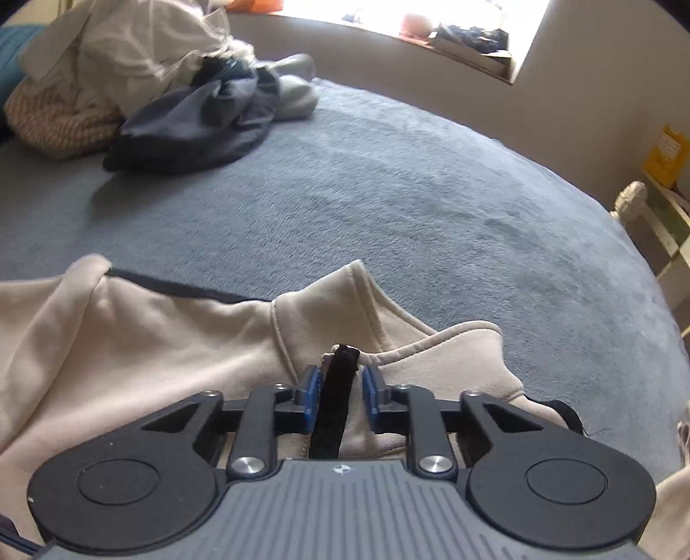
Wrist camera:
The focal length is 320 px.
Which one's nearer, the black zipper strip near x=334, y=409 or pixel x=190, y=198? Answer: The black zipper strip near x=334, y=409
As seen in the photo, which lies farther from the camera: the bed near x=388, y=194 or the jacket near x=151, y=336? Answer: The bed
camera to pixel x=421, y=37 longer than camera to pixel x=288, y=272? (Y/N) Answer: Y
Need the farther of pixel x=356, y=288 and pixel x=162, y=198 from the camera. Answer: Pixel x=162, y=198
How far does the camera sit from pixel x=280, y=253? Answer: 244 millimeters
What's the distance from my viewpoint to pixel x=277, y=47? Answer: 1068 millimeters
